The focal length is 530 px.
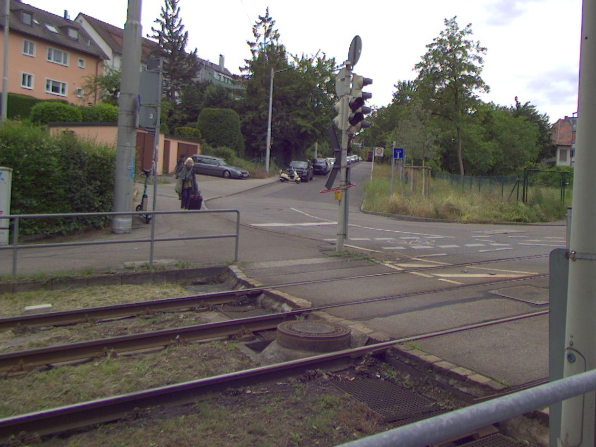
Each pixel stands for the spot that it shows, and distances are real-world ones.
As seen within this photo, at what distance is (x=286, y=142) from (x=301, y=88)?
7.22 metres

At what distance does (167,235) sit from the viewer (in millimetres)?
10981

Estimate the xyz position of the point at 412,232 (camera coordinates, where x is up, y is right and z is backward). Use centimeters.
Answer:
(-20, 278, -1294)

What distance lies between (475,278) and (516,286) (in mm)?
715

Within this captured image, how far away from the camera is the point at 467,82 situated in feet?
161

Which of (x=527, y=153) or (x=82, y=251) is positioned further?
(x=527, y=153)

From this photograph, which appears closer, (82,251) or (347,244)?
(82,251)

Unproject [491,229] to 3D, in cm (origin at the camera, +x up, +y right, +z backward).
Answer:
(-14, 504, -1391)

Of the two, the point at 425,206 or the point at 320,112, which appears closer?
the point at 425,206

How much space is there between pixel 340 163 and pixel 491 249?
351 centimetres

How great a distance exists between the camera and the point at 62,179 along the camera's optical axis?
36.7 feet

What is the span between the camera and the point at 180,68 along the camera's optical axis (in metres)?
58.7

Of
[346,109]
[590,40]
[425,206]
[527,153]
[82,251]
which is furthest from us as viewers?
[527,153]

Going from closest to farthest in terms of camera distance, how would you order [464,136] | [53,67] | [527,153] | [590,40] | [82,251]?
1. [590,40]
2. [82,251]
3. [53,67]
4. [464,136]
5. [527,153]

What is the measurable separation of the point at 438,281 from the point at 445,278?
0.61 ft

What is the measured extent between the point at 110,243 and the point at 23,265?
2230 millimetres

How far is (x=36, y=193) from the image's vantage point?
35.2ft

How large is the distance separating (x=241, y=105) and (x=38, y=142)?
43831 mm

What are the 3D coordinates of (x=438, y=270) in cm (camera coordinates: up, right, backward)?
(-72, 228, -872)

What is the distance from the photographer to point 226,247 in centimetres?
1003

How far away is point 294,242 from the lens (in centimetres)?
1088

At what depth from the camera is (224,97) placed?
5158 cm

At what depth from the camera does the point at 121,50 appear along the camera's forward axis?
11.7 m
